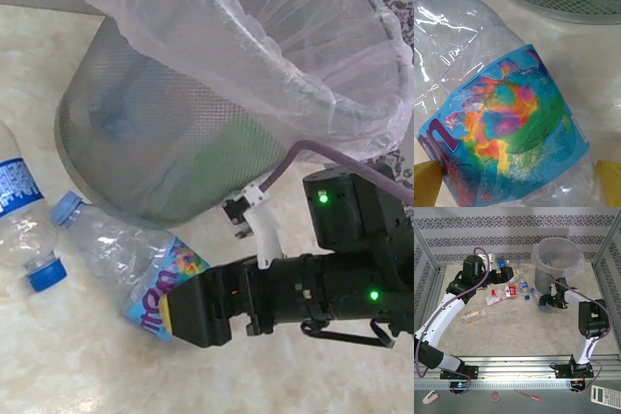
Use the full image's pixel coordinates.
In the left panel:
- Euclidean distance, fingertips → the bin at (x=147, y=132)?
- 33.3 centimetres, roughly.
